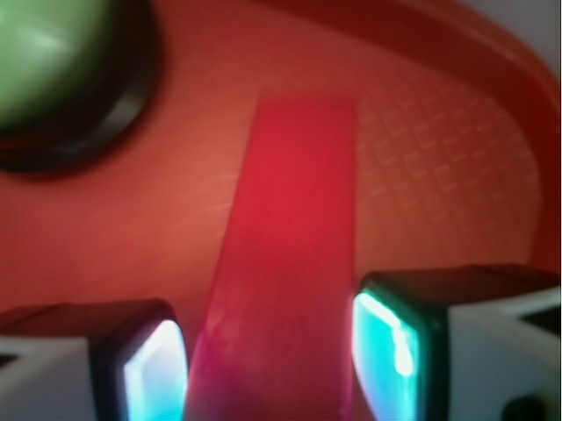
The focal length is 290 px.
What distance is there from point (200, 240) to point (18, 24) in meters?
0.09

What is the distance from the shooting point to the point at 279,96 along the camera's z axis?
4.13 inches

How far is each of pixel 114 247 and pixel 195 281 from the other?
31 mm

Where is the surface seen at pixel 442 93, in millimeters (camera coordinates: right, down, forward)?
(66, -46, 104)

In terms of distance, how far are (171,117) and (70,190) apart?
1.74 inches

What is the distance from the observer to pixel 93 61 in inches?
3.23

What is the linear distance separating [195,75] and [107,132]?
3.8 cm

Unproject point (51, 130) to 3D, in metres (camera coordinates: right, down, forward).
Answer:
(-0.069, -0.027, 0.088)

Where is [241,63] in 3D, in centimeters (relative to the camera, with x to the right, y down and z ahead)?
(-1.0, -5.6, 10.6)

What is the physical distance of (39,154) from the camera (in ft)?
0.31

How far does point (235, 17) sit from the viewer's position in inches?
4.24

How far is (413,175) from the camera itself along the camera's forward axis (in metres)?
0.10

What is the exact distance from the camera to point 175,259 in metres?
0.10

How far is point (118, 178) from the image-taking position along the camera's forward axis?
0.329 feet

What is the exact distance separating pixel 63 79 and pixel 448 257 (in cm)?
13.5

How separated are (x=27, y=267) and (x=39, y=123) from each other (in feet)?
0.17

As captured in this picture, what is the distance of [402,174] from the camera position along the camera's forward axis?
0.332 ft

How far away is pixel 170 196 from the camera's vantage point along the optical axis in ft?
0.33
